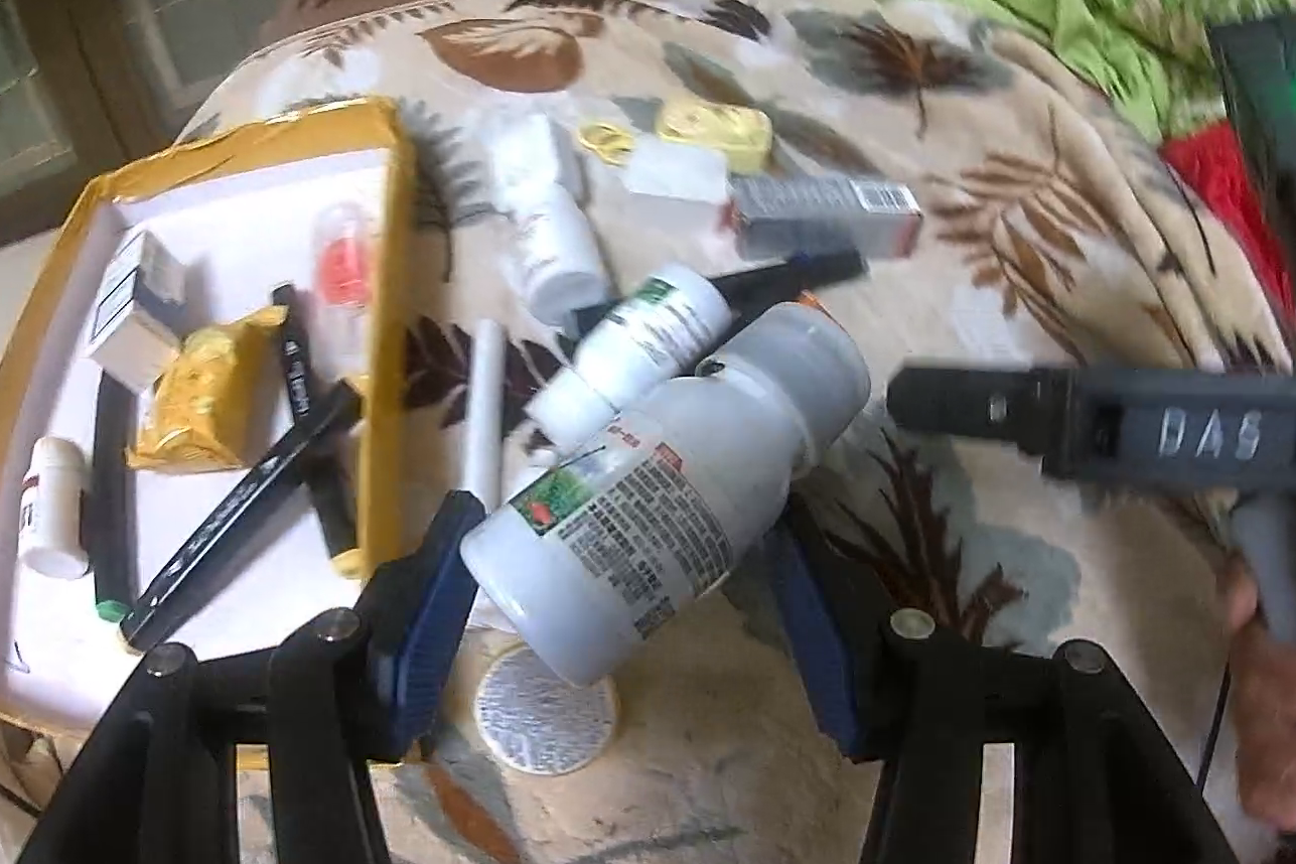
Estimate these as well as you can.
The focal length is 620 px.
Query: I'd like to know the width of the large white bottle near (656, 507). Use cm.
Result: 3.2
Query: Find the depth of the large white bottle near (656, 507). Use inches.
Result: 3.8
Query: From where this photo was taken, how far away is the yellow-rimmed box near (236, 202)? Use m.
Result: 0.318
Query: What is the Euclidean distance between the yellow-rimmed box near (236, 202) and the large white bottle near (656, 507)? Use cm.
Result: 34.6
